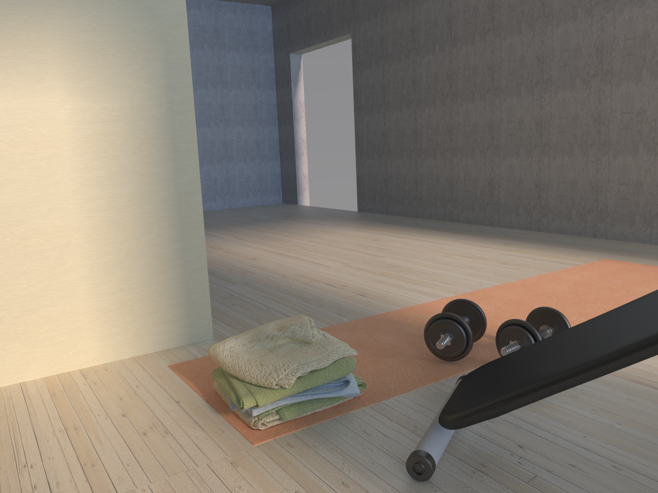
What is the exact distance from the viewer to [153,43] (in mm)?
2105

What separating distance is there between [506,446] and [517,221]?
3.75 m

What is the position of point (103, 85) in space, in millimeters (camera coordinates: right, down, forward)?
(-803, -572, 2027)

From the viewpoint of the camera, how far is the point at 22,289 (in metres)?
1.96

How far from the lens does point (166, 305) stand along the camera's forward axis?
7.38 feet

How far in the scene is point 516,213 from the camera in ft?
16.1

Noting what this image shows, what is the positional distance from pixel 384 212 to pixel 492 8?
7.92 feet

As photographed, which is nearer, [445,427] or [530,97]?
[445,427]

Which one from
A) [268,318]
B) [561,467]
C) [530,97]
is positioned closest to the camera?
[561,467]

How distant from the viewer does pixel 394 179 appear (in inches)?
245

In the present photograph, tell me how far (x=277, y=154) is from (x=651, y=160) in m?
5.35

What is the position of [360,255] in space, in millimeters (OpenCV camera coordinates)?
(227, 62, 4075)

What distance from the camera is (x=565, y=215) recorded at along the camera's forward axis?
4523 millimetres

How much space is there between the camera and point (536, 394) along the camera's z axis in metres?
1.21

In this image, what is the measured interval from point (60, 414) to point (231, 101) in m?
6.61

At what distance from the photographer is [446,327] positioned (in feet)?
6.41

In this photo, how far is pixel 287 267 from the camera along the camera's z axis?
12.3 feet

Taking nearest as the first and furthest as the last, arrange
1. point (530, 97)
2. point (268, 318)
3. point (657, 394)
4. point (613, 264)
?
point (657, 394), point (268, 318), point (613, 264), point (530, 97)

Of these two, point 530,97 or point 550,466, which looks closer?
point 550,466

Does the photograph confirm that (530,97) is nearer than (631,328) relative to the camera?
No

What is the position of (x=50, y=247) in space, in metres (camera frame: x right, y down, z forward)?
(-0.98, 0.00, 2.00)

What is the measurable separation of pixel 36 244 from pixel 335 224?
3931 mm

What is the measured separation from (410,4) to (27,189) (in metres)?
4.71
